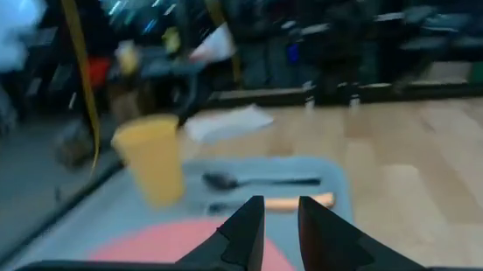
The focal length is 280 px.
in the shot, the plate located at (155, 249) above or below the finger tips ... Below.
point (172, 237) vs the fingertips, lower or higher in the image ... Lower.
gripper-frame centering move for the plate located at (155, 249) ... 11.8 cm left, then 14.1 cm down.
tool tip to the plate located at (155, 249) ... 24.2 cm.
